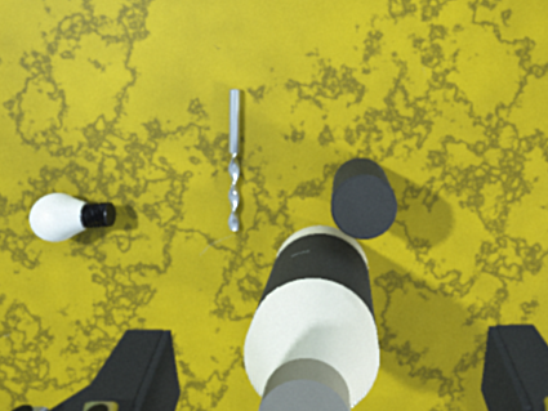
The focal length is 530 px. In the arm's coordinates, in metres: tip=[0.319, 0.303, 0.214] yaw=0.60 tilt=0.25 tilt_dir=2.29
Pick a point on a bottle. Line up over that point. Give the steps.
Bottle: at (312, 343)
Where the gripper would land: (337, 206)
Error right in the image ≈ -0.007 m
Error up in the image ≈ -0.022 m
Image right, in the arm's axes = (cos(yaw), sin(yaw)) = (cos(0.60), sin(0.60)) = (0.825, 0.565)
Image up, in the arm's axes = (-sin(yaw), cos(yaw)) = (-0.565, 0.825)
Move = error right · image right + error up · image up = -0.007 · (0.825, 0.565) + (-0.022) · (-0.565, 0.825) = (0.007, -0.022) m
Goal = tip + move = (0.319, 0.303) + (0.007, -0.022) = (0.326, 0.281) m
Distance to move = √(0.007² + (-0.022)²) = 0.023 m
Lined up to begin with (within 0.02 m)? 0.023 ≥ 0.02, so no
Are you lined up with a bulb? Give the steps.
Bulb: at (68, 217)
Where the gripper would land: (337, 206)
Error right in the image ≈ -0.142 m
Error up in the image ≈ 0.000 m
Image right, in the arm's axes = (cos(yaw), sin(yaw)) = (cos(0.60), sin(0.60)) = (0.825, 0.565)
Image up, in the arm's axes = (-sin(yaw), cos(yaw)) = (-0.565, 0.825)
Move = error right · image right + error up · image up = -0.142 · (0.825, 0.565) + 0.000 · (-0.565, 0.825) = (-0.117, -0.080) m
Goal = tip + move = (0.319, 0.303) + (-0.117, -0.080) = (0.202, 0.223) m
Distance to move = √((-0.117)² + (-0.080)²) = 0.142 m
Lined up (within 0.02 m)? 0.142 ≥ 0.02, so no
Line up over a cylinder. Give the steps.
Cylinder: at (362, 200)
Where the gripper would land: (337, 206)
Error right in the image ≈ 0.013 m
Error up in the image ≈ 0.015 m
Image right, in the arm's axes = (cos(yaw), sin(yaw)) = (cos(0.60), sin(0.60)) = (0.825, 0.565)
Image up, in the arm's axes = (-sin(yaw), cos(yaw)) = (-0.565, 0.825)
Move = error right · image right + error up · image up = 0.013 · (0.825, 0.565) + 0.015 · (-0.565, 0.825) = (0.002, 0.020) m
Goal = tip + move = (0.319, 0.303) + (0.002, 0.020) = (0.321, 0.323) m
Distance to move = √(0.002² + 0.020²) = 0.02010 m
Lined up to begin with (within 0.02 m)? 0.02010 ≥ 0.02, so no
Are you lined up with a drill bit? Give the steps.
Drill bit: at (234, 150)
Where the gripper would land: (337, 206)
Error right in the image ≈ -0.056 m
Error up in the image ≈ 0.033 m
Image right, in the arm's axes = (cos(yaw), sin(yaw)) = (cos(0.60), sin(0.60)) = (0.825, 0.565)
Image up, in the arm's axes = (-sin(yaw), cos(yaw)) = (-0.565, 0.825)
Move = error right · image right + error up · image up = -0.056 · (0.825, 0.565) + 0.033 · (-0.565, 0.825) = (-0.065, -0.004) m
Goal = tip + move = (0.319, 0.303) + (-0.065, -0.004) = (0.254, 0.299) m
Distance to move = √((-0.065)² + (-0.004)²) = 0.065 m
Lined up (within 0.02 m)? 0.065 ≥ 0.02, so no
